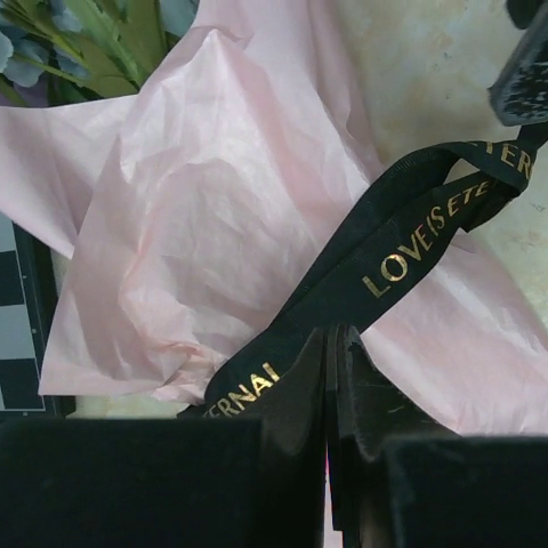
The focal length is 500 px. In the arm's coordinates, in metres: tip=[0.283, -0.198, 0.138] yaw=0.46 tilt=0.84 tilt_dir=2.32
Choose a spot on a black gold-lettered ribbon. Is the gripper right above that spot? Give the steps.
Black gold-lettered ribbon: pixel (389, 242)
Going straight down, the gripper lands at: (363, 320)
Offset right in the image ≈ 0.008 m
Offset up in the image ≈ 0.028 m
Image right, in the arm's axes = (cos(yaw), sin(yaw)) = (cos(0.46), sin(0.46)) = (0.896, 0.444)
Image up, in the arm's axes = (-sin(yaw), cos(yaw)) = (-0.444, 0.896)
Move = offset right × image right + offset up × image up = 0.008 × (0.896, 0.444) + 0.028 × (-0.444, 0.896) = (-0.005, 0.029) m
Goal = tip + move = (0.283, -0.198) + (-0.005, 0.029) = (0.278, -0.169) m
Length of the move = √((-0.005)² + 0.029²) = 0.029 m
Lined up (within 0.02 m)? 0.029 ≥ 0.02, so no
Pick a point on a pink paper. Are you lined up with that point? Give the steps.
Pink paper: pixel (228, 159)
Going straight down, the gripper lands at: (363, 320)
Offset right in the image ≈ -0.061 m
Offset up in the image ≈ 0.063 m
Image right, in the arm's axes = (cos(yaw), sin(yaw)) = (cos(0.46), sin(0.46)) = (0.896, 0.444)
Image up, in the arm's axes = (-sin(yaw), cos(yaw)) = (-0.444, 0.896)
Move = offset right × image right + offset up × image up = -0.061 × (0.896, 0.444) + 0.063 × (-0.444, 0.896) = (-0.083, 0.029) m
Goal = tip + move = (0.283, -0.198) + (-0.083, 0.029) = (0.200, -0.169) m
Length of the move = √((-0.083)² + 0.029²) = 0.088 m
Lined up (within 0.02 m)? 0.088 ≥ 0.02, so no
